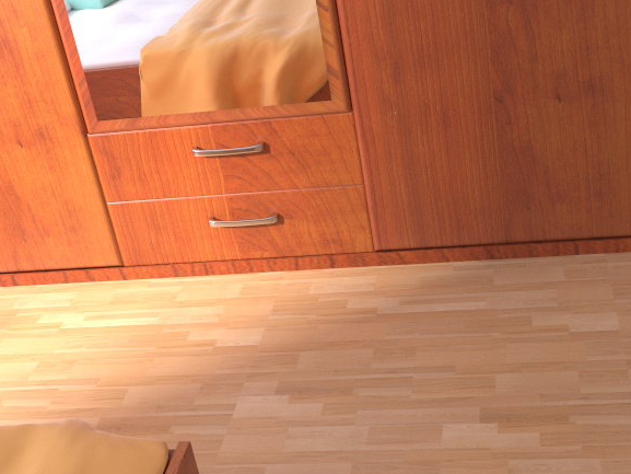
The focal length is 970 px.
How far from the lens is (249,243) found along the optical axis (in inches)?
99.9

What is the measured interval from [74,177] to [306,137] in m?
0.63

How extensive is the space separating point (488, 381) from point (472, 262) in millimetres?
491

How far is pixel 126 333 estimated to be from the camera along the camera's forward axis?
7.90 ft

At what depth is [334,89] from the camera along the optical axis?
7.48 ft

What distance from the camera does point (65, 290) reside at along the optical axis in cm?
265

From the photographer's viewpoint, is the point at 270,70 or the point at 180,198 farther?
the point at 180,198

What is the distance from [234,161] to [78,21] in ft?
1.64

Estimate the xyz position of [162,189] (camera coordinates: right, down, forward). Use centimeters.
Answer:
(-39, -12, 250)

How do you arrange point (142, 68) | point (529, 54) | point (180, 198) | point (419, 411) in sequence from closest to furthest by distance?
point (419, 411), point (529, 54), point (142, 68), point (180, 198)

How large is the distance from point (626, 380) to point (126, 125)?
4.33 ft

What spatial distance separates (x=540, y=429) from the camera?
6.08ft

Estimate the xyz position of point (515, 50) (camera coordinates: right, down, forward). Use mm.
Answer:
(452, -420, 2162)

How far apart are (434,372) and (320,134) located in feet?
2.14

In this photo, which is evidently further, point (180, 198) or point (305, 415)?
point (180, 198)

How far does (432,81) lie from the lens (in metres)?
2.23

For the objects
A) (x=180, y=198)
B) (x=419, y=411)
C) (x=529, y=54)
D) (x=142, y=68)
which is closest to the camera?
(x=419, y=411)

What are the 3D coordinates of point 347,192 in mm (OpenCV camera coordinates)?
(79, -112, 2416)

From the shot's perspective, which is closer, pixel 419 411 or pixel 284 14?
pixel 419 411

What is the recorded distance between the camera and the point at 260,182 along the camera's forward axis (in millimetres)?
2443

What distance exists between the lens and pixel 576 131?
7.32 feet

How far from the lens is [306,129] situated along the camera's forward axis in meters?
2.35

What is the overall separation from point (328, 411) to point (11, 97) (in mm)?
1137
